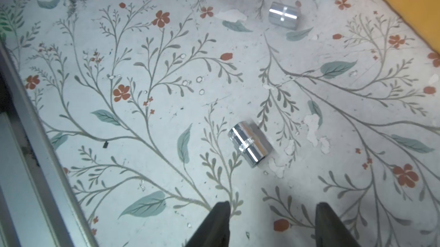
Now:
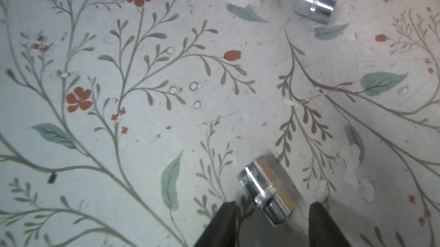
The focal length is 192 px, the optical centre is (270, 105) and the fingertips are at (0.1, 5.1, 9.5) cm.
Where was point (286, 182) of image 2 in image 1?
[264, 140]
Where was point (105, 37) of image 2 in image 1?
[138, 50]
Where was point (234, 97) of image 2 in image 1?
[228, 85]
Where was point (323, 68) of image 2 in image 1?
[293, 61]
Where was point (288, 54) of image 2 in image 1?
[267, 53]
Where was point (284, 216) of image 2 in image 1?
[259, 158]
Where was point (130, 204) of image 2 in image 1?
[156, 160]
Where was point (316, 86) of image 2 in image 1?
[287, 74]
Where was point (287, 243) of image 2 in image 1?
[265, 183]
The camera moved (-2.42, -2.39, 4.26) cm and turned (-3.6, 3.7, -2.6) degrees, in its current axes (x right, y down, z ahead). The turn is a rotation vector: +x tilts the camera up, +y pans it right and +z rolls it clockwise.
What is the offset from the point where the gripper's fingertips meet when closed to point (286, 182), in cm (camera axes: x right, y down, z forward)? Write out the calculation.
Match in image 1: (264, 140)
Lens distortion: small
Corrected for the turn = (264, 140) rotated by (3.6, -3.7, 2.6) degrees = (250, 127)
Parallax in y = 127 - 182 = -55 px
Pixels from centre = 127 - 105 = 22 px
Depth = (focal length * move down - pixels from centre * move ahead) / parallax = (192 * (-2.39) - 22 * 4.26) / (-55) = (-458.88 - 93.72) / (-55) = -552.6 / (-55) = 10.0 cm
Right of the camera: about 0.8 cm
Down from the camera: about 3.8 cm
From the fingertips = (right, down, depth) - fingertips = (0.8, 3.8, 10.0) - (0.1, 5.1, 9.5) = (0.7, -1.3, 0.5) cm
Would closing now pinch that exact spot? maybe
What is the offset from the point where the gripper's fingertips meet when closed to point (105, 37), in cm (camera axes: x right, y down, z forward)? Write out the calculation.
Match in image 1: (138, 50)
Lens distortion: small
Corrected for the turn = (138, 50) rotated by (3.6, -3.7, 2.6) degrees = (119, 27)
Parallax in x = 119 - 105 = 14 px
Pixels from centre = 119 - 270 = -151 px
Depth = (focal length * move right - pixels from centre * move ahead) / parallax = (192 * (-2.42) - (-151) * 4.26) / 14 = (-464.64 - (-643.26)) / 14 = 178.62 / 14 = 12.8 cm
Right of the camera: about -11.1 cm
Down from the camera: about -4.2 cm
From the fingertips = (right, down, depth) - fingertips = (-11.1, -4.2, 12.8) - (0.1, 5.1, 9.5) = (-11.2, -9.3, 3.3) cm
Would closing now pinch that exact spot? no
